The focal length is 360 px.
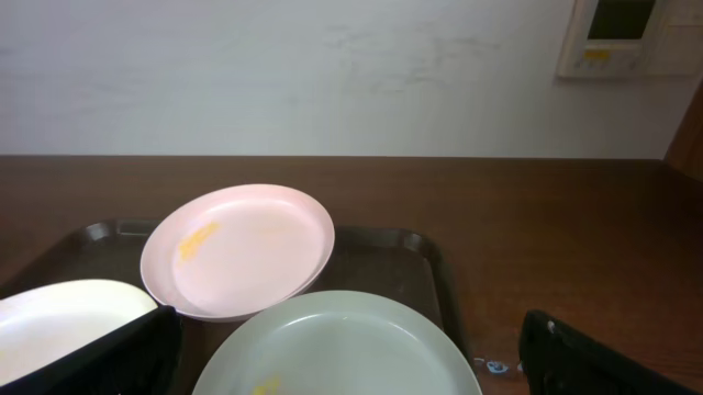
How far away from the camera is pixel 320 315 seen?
0.982 ft

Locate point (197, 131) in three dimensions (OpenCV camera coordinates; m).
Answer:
(-0.258, -0.111, 0.607)

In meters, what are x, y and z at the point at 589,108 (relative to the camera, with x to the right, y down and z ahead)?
(0.403, -0.148, 0.591)

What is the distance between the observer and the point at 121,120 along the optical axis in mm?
597

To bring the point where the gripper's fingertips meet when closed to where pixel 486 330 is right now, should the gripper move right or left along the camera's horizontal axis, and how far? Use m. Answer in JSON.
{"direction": "right", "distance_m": 0.118}

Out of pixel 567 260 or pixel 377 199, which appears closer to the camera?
pixel 567 260

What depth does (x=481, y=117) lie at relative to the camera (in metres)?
0.599

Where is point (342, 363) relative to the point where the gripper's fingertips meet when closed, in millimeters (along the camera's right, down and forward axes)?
(-4, 92, 173)

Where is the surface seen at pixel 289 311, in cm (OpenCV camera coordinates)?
(-4.9, 9.5, 29.4)

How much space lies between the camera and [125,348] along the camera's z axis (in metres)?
0.073

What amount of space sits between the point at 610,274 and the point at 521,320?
13.3 centimetres

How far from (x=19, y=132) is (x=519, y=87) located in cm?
84.5

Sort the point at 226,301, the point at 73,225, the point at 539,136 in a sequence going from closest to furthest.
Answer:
the point at 226,301 → the point at 73,225 → the point at 539,136

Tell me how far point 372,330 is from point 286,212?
0.596ft

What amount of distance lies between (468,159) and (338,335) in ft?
1.429

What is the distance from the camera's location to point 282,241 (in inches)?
15.43

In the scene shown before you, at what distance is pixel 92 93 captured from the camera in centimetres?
57.5

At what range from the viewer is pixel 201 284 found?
34.3 cm

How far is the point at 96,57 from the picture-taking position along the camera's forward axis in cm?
54.9

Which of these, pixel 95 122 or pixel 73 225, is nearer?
pixel 73 225

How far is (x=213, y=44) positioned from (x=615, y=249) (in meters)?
0.605

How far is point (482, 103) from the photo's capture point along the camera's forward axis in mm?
588

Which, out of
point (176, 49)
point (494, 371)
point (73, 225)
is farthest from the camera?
point (176, 49)

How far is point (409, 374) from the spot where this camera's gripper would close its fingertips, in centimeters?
19.6

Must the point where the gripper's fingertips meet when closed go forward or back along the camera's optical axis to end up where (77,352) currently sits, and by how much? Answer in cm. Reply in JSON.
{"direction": "back", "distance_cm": 2.8}

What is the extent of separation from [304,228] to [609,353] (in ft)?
1.135

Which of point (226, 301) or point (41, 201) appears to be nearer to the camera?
point (226, 301)
